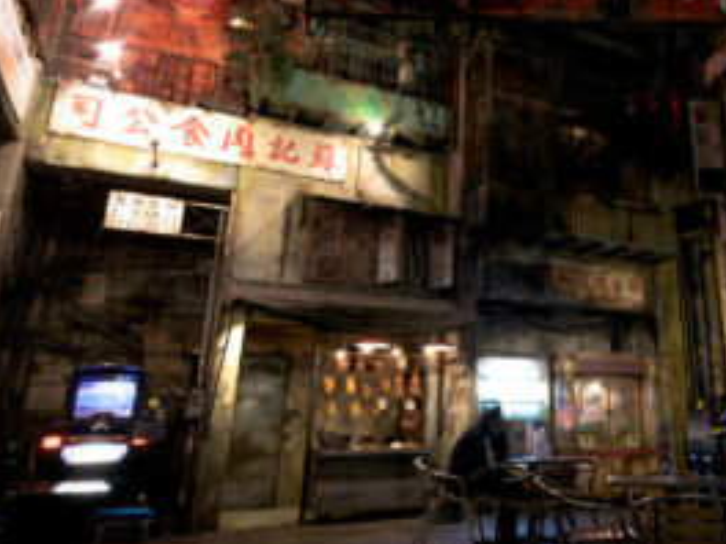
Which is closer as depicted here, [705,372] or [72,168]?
[72,168]

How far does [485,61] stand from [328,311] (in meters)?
6.20

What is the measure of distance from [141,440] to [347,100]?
694 centimetres

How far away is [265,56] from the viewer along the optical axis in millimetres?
11808

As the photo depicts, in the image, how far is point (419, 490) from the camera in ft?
38.5

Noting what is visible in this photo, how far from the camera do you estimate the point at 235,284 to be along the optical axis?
11.1m

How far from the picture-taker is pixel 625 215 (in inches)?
536

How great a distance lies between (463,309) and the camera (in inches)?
484

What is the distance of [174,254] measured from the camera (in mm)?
13165

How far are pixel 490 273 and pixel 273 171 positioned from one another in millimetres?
4858

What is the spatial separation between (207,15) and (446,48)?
191 inches

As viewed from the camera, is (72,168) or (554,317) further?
(554,317)

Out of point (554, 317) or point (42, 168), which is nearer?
point (42, 168)

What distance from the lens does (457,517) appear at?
11214mm

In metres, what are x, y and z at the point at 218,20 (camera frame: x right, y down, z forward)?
(-2.65, -4.95, 12.34)

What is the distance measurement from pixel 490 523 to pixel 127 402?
6.12 m

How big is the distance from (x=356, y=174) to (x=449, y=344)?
3.89 meters

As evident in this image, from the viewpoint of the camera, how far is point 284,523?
11231 mm

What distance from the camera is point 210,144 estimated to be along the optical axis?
1148 cm

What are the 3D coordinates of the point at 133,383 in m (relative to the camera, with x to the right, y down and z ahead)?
(-3.38, 1.68, 10.93)

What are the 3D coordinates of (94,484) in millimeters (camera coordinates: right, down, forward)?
(-2262, 1872, 6434)
